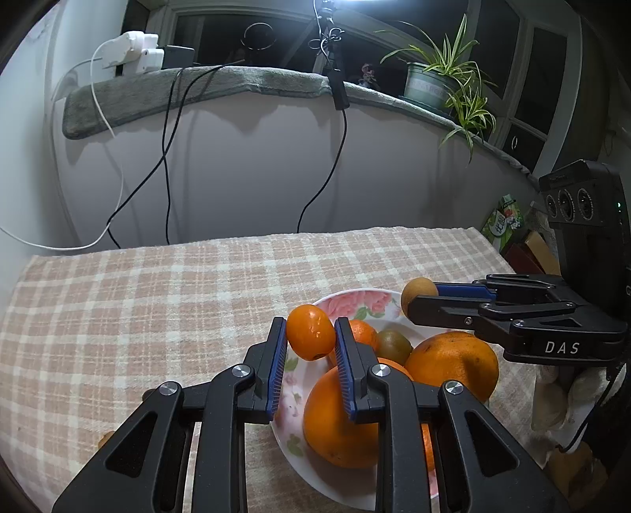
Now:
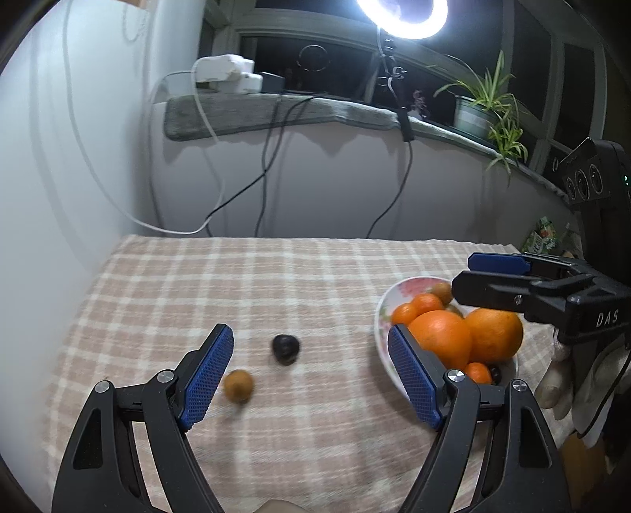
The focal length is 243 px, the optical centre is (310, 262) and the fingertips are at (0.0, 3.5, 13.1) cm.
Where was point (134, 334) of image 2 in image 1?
[31, 380]
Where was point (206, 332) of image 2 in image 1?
[88, 377]
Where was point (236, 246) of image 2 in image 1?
[123, 260]
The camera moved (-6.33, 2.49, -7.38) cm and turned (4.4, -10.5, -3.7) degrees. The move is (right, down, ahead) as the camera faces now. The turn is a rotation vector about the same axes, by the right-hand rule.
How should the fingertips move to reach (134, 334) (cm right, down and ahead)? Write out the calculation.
In image 1: (31, 380)
Lens distortion: too large to triangulate
Depth by eye: about 18.7 cm
Right of the camera: about -17.6 cm
Down from the camera: about 7.2 cm
From the fingertips = (right, down, depth) - fingertips = (-17.6, 7.2, 18.7) - (0.0, 3.5, 13.1) = (-17.6, 3.7, 5.6) cm
Between the fingers? no
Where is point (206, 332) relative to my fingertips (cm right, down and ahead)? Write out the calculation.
In image 1: (88, 377)
Lens distortion: too large to triangulate
Depth by eye: about 21.0 cm
Right of the camera: about -9.9 cm
Down from the camera: about 6.7 cm
From the fingertips = (right, down, depth) - fingertips = (-9.9, 6.7, 21.0) - (0.0, 3.5, 13.1) = (-9.9, 3.2, 7.9) cm
Between the fingers? no
